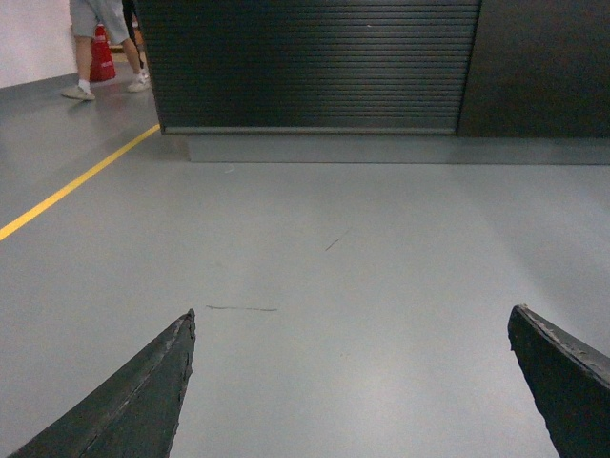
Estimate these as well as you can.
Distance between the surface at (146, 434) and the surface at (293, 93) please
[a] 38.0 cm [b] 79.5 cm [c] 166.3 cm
c
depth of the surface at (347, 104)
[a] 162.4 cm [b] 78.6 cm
a
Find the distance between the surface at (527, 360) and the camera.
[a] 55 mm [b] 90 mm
b
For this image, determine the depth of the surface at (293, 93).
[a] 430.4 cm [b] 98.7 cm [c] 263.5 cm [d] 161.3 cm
d
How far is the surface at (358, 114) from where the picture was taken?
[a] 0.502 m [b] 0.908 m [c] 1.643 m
c
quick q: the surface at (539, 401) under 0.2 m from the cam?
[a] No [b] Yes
b
